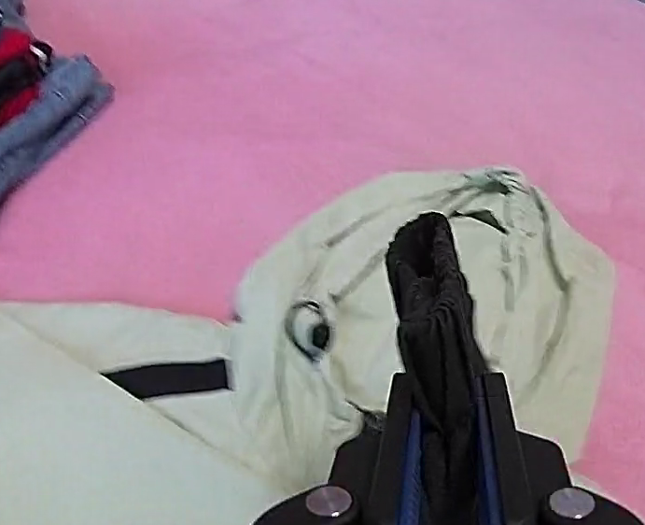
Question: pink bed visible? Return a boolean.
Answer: true

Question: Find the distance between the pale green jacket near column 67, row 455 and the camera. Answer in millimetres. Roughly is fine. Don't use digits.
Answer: two hundred sixty-three millimetres

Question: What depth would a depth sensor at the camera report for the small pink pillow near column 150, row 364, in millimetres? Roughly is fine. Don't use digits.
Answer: not in view

